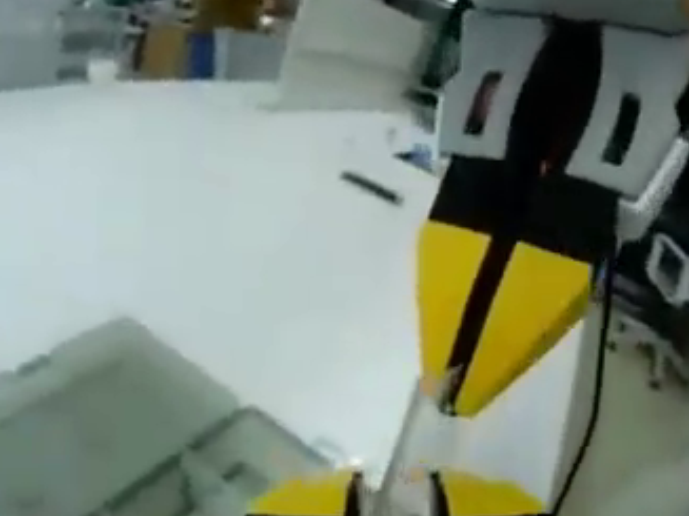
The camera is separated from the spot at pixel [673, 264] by 193 cm.
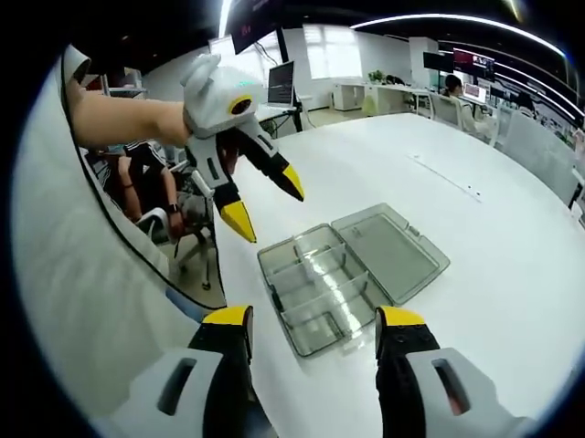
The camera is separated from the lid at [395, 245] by 28 cm.
